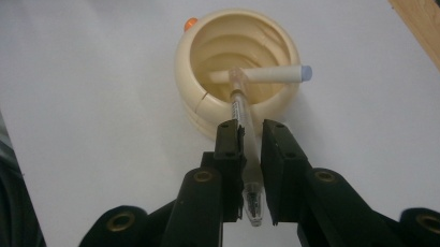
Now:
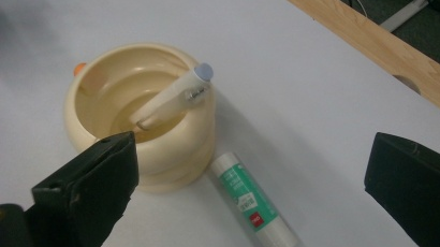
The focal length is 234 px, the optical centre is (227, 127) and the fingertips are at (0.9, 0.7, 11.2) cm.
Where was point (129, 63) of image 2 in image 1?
[229, 25]
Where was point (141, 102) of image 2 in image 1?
[230, 59]
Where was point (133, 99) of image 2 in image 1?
[220, 53]
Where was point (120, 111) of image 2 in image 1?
[207, 58]
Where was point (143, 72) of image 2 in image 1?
[237, 34]
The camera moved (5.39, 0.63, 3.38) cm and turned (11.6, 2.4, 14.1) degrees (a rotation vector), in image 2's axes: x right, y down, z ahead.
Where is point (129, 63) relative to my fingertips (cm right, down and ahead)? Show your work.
Match in image 1: (229, 25)
Lens distortion: small
With the camera's turn undone = (229, 25) rotated by (-11.6, -2.4, -14.1) degrees = (202, 80)
Shift in x = 202 - 129 = 73 px
Pixels from centre = 202 - 227 = -25 px
Depth = (focal length × move right - pixels from centre × move ahead) / shift = (234 × 5.39 - (-25) × 3.38) / 73 = (1261.26 - (-84.5)) / 73 = 1345.76 / 73 = 18.4 cm
Right of the camera = (x - centre x) × depth / focal length = (129 - 227) × 18.4 / 234 = -7.7 cm
Down from the camera = (y - centre y) × depth / focal length = (63 - 127) × 18.4 / 234 = -5.0 cm
From the fingertips = (right, down, depth) - fingertips = (-7.7, -5.0, 18.4) - (0.9, 0.7, 11.2) = (-8.6, -5.7, 7.2) cm
Between the fingers? no
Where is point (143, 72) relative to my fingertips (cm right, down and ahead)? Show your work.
Match in image 1: (237, 34)
Lens distortion: small
With the camera's turn undone = (237, 34) rotated by (-11.6, -2.4, -14.1) degrees = (211, 86)
Shift in x = 211 - 143 = 68 px
Pixels from centre = 211 - 227 = -16 px
Depth = (focal length × move right - pixels from centre × move ahead) / shift = (234 × 5.39 - (-16) × 3.38) / 68 = (1261.26 - (-54.08)) / 68 = 1315.34 / 68 = 19.3 cm
Right of the camera = (x - centre x) × depth / focal length = (143 - 227) × 19.3 / 234 = -6.9 cm
Down from the camera = (y - centre y) × depth / focal length = (72 - 127) × 19.3 / 234 = -4.5 cm
From the fingertips = (right, down, depth) - fingertips = (-6.9, -4.5, 19.3) - (0.9, 0.7, 11.2) = (-7.8, -5.2, 8.1) cm
Between the fingers? no
